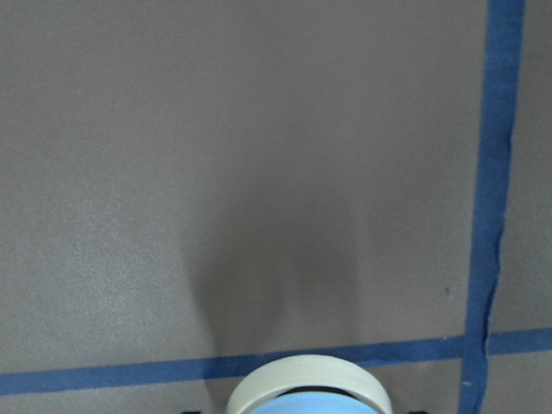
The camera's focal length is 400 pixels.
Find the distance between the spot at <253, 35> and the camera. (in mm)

approximately 116 millimeters

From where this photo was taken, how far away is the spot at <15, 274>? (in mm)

approximately 145 millimeters

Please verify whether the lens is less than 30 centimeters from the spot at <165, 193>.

yes

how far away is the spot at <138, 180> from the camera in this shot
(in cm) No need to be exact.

approximately 13 centimeters

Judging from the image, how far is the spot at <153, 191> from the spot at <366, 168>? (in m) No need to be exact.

approximately 0.07 meters

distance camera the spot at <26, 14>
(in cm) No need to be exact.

approximately 11 centimeters

